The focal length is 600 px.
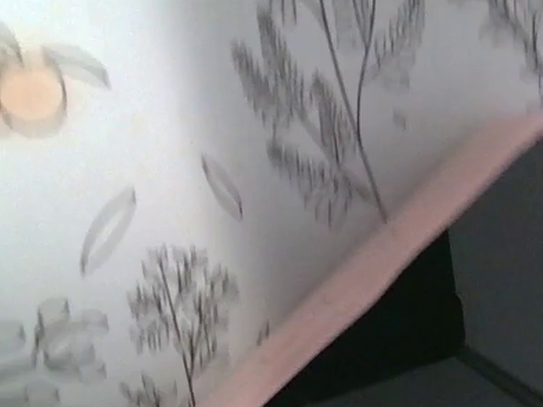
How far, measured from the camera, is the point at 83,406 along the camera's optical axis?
3.87 inches

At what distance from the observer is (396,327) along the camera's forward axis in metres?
0.106

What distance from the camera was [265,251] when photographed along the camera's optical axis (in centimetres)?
10.2

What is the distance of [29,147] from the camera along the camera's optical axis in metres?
0.089

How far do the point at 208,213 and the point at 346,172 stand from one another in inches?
0.98

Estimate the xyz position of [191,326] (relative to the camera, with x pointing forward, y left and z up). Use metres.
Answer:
(0.101, 0.013, -0.021)

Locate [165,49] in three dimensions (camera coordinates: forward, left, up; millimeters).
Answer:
(91, 15, 22)

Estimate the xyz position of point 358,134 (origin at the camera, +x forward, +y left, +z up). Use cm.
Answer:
(10.3, -1.5, 1.2)

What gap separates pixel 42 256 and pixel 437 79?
7.1 cm

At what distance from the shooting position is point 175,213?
0.097m

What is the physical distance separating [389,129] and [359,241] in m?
0.021

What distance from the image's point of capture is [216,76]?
0.094 m

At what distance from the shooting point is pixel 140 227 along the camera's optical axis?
0.095 m

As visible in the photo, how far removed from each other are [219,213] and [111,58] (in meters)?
0.028

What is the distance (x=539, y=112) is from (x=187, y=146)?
6.8 cm

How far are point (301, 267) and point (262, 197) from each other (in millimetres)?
15

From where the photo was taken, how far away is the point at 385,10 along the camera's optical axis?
0.100m

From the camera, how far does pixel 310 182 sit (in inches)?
4.01
